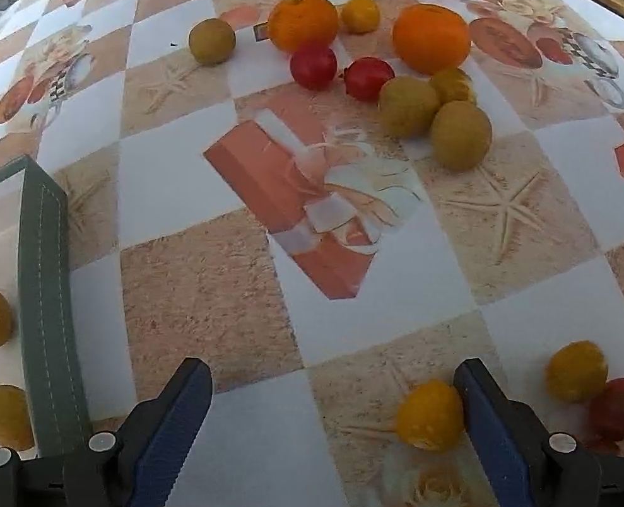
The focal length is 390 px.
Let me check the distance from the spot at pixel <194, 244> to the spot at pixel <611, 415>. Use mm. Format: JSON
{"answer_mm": 161}

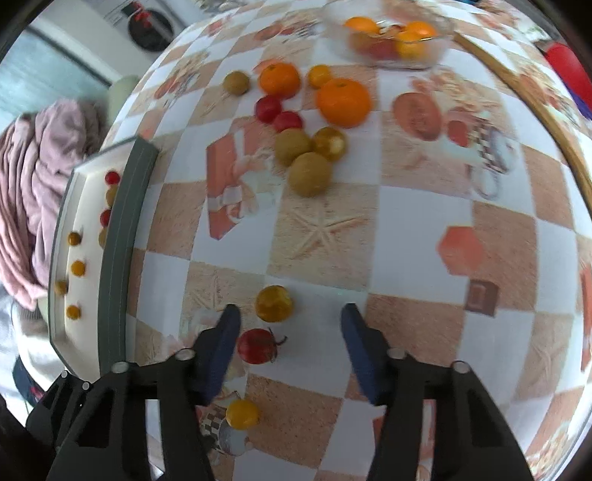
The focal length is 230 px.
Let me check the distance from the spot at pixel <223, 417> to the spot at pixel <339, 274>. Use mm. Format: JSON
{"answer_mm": 135}

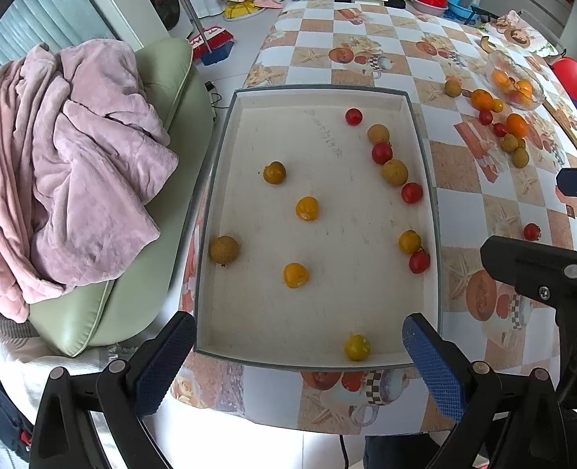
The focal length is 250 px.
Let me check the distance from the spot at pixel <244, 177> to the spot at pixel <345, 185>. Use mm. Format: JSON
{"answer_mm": 106}

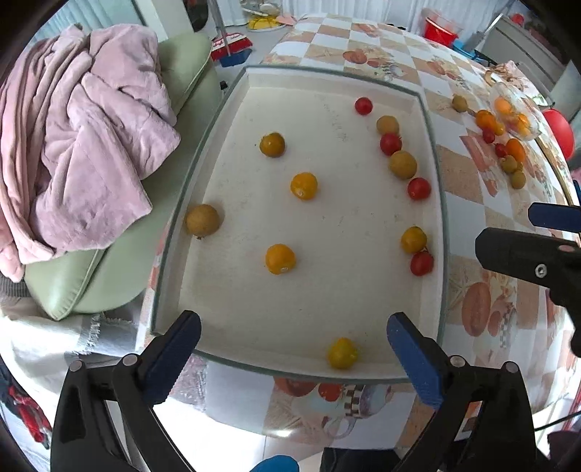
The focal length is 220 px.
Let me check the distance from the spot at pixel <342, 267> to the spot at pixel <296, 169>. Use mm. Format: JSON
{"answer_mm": 94}

